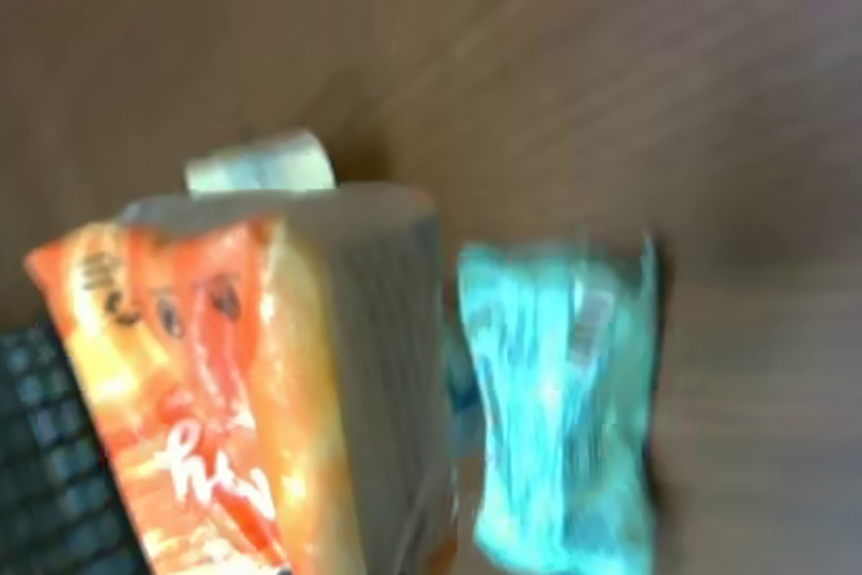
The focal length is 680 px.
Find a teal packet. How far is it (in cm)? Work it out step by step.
Pixel: (556, 301)
Opposite edges: (485, 429), (648, 423)
Span in the image = sqrt((648 - 485)^2 + (429 - 423)^2) = 163 px
Physical span ≈ 5.8 cm
Distance = focal length * physical span / span in the image = 680 * 5.8 / 163 = 24.2 cm
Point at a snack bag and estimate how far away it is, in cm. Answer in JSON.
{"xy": [244, 303], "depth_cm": 6.7}
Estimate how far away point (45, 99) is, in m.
0.556
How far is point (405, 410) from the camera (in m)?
0.079
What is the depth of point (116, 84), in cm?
45.9
